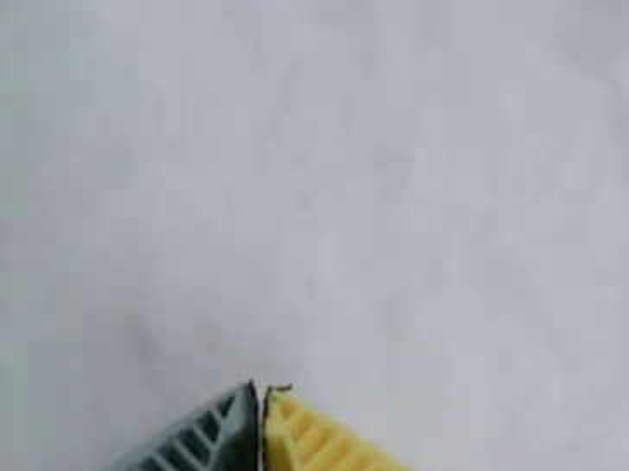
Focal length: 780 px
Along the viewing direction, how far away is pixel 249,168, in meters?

0.161m, roughly.

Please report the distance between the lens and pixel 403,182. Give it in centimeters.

It's roughly 15.9cm from the lens.

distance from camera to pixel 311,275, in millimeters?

156mm.

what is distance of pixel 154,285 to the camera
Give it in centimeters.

Roughly 15.9cm.

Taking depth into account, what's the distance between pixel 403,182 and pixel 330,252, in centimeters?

Estimated: 2.1cm.

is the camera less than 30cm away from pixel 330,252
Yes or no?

Yes.

